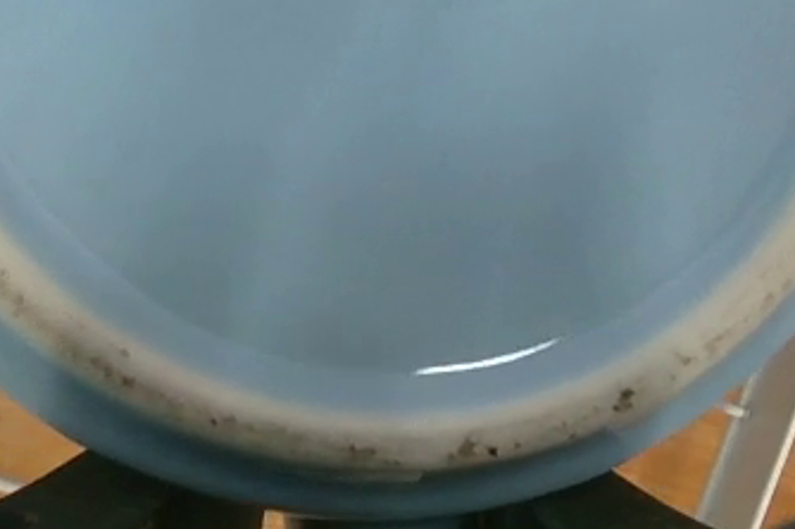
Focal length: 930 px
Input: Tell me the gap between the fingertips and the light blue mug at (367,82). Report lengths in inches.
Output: 3.1 in.
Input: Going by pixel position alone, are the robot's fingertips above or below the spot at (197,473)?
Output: Above.
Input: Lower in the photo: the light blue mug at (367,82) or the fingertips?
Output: The fingertips.
